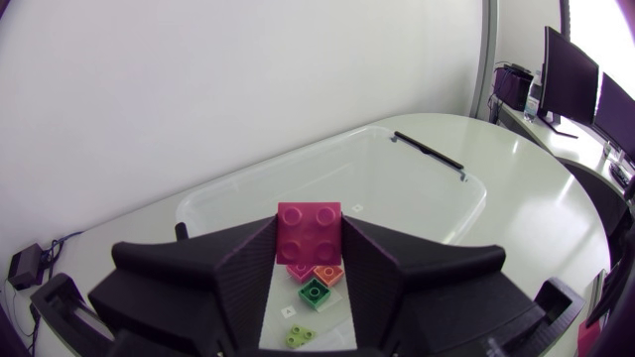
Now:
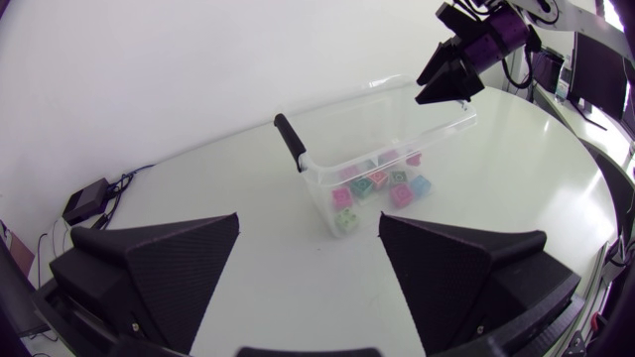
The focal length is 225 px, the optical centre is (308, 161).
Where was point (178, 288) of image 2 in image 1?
on the gripper
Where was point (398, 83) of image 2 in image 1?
[362, 138]
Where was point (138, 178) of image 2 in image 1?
[68, 247]
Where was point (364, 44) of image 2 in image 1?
[314, 79]
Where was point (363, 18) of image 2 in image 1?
[313, 46]
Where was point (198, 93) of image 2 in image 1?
[114, 151]
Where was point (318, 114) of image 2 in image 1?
[246, 204]
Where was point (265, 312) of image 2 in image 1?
out of view
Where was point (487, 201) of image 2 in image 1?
hidden
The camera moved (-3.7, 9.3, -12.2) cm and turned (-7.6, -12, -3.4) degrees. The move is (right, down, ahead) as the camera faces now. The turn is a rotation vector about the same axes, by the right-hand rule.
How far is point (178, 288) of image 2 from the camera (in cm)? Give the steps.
Same point in image 1: it moves with the camera, so can't triangulate
Depth by eye ≈ 5.5 cm
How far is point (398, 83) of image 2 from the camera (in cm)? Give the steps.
Same point in image 1: (362, 138)
Lens distortion: too large to triangulate
Depth by eye ≈ 39.9 cm
